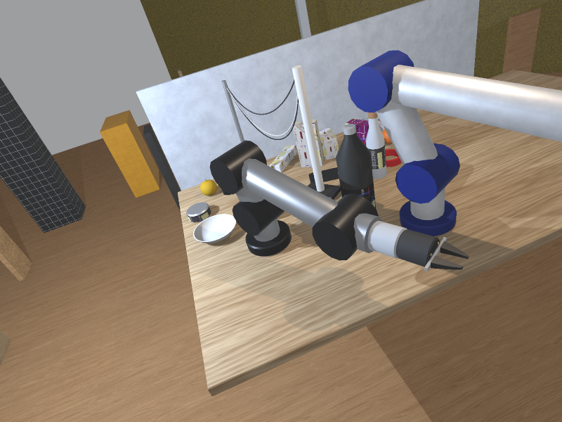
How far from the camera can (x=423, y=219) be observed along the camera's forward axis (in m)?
0.919

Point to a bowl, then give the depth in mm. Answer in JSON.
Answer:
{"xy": [214, 228], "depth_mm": 1174}

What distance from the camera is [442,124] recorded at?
1.419 m

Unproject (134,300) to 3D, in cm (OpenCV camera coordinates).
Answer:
(-87.2, 53.3, 205.7)

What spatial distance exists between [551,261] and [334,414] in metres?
1.226

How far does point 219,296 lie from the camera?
2.997ft

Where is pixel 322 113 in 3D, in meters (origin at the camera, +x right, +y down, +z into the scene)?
(0.215, -0.508, 1.804)

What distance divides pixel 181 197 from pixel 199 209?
227mm

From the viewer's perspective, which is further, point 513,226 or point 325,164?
point 325,164

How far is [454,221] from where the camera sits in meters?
0.912

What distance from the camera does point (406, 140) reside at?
829mm

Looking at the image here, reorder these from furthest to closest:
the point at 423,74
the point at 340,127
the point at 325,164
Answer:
1. the point at 340,127
2. the point at 325,164
3. the point at 423,74

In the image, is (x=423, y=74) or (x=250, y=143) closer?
(x=423, y=74)

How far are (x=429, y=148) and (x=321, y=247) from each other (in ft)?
1.168

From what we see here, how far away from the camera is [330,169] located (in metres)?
1.313

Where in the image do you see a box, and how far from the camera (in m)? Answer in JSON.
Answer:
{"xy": [284, 158], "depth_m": 1.422}

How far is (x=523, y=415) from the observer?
1146 mm

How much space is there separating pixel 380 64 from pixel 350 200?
1.031ft

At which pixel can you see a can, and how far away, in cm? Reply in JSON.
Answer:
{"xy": [198, 212], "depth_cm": 123.0}

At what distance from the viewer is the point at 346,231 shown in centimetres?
70.8
